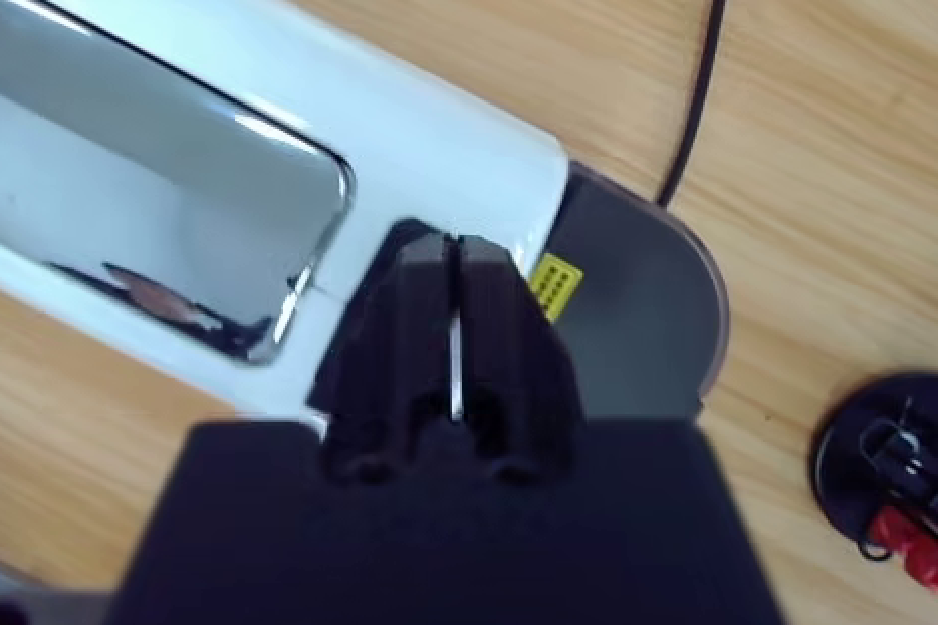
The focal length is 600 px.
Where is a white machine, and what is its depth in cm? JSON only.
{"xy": [77, 111], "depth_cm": 12.1}
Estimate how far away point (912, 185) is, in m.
0.324
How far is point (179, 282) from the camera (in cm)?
12.7
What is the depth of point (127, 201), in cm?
12.4
